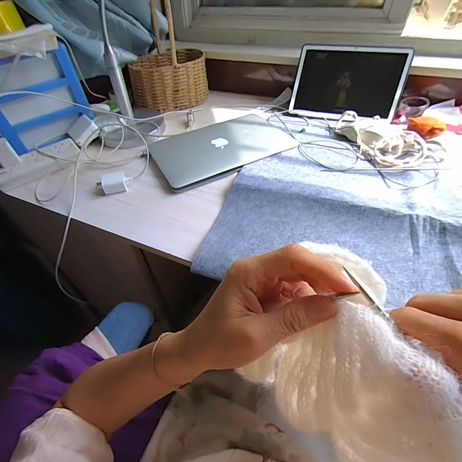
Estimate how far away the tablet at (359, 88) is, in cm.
61.1
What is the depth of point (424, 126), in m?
0.516
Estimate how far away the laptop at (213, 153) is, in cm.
57.1
